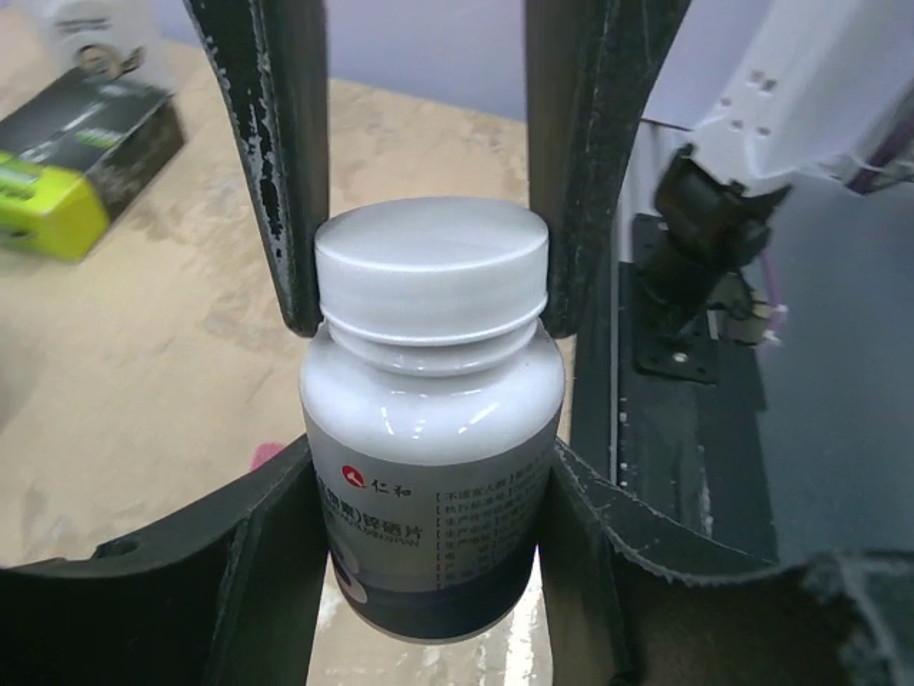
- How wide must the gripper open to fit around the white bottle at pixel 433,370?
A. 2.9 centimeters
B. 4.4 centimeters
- B. 4.4 centimeters
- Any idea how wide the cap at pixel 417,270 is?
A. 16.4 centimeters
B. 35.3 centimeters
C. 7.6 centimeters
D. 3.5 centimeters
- D. 3.5 centimeters
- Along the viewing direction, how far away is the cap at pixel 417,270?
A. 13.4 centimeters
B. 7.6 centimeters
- B. 7.6 centimeters
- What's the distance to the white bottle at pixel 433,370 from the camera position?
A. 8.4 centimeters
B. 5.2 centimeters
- A. 8.4 centimeters
